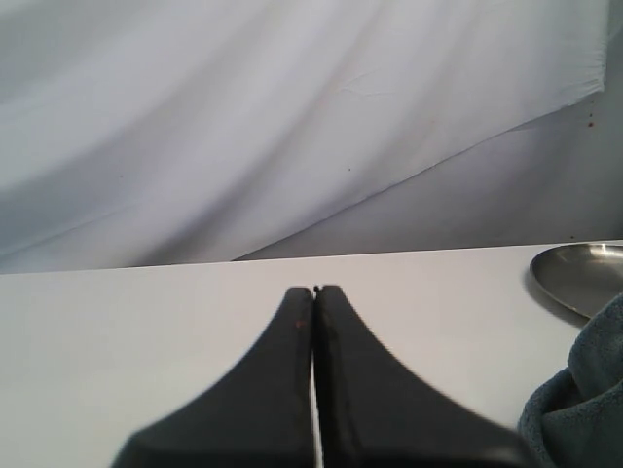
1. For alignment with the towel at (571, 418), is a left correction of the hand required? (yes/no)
no
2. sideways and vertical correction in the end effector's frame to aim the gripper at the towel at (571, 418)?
It's 12.4 centimetres to the right and 10.2 centimetres down in the gripper's frame.
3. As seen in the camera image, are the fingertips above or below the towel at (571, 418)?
In the camera image, the fingertips are above the towel at (571, 418).
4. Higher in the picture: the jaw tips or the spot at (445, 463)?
In the picture, the jaw tips appear higher than the spot at (445, 463).
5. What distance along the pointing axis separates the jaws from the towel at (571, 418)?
It's 8.1 centimetres.
